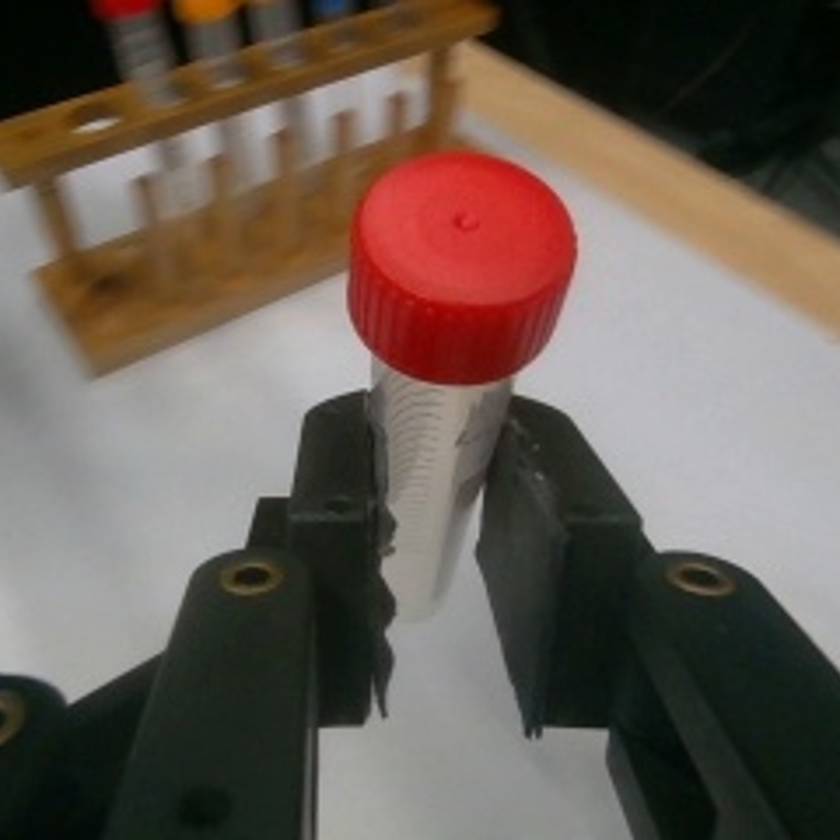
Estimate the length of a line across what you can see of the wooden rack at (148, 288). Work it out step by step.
Actual size ≈ 20.3 cm
Edge pixels: (54, 247), (450, 77)
Size in the image = sqrt((450 - 54)^2 + (247 - 77)^2) = 431 px
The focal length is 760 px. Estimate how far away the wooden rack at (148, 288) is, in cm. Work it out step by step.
Distance = focal length * actual size / size in the image = 760 * 20.3 / 431 = 35.8 cm
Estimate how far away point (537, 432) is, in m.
0.091
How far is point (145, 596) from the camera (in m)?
0.260
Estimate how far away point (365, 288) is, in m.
0.071
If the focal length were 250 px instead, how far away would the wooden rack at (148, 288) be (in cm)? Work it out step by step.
Distance = focal length * actual size / size in the image = 250 * 20.3 / 431 = 11.8 cm
